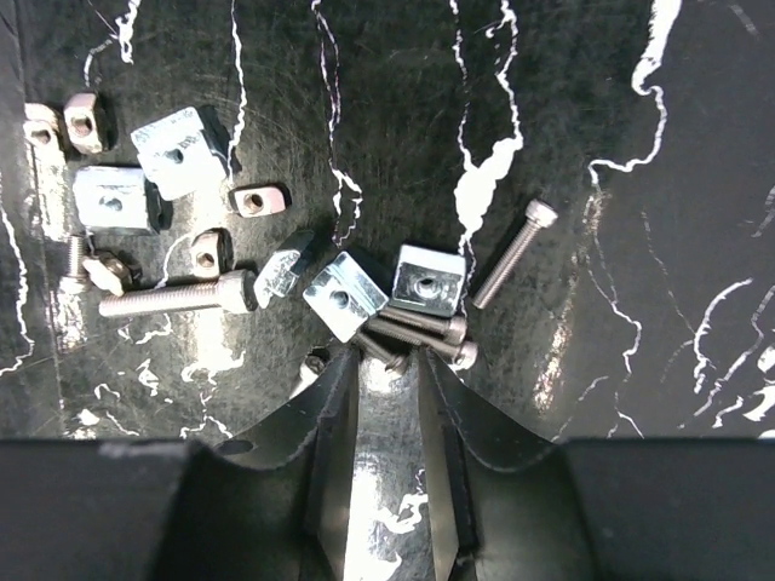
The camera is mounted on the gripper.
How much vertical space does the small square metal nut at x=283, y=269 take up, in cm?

2.0 cm.

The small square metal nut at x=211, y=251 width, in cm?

1.1 cm.

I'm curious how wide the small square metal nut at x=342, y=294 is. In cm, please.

1.9 cm.

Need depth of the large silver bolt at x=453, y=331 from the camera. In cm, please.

14.6 cm.

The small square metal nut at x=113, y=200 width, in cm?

2.2 cm.

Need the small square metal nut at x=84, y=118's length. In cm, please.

1.6 cm.

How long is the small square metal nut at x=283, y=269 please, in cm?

2.6 cm.

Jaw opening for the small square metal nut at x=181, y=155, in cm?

2.1 cm.

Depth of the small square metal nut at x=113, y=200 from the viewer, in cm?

12.9 cm.

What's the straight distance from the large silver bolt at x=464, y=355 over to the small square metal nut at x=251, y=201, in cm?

7.9 cm.

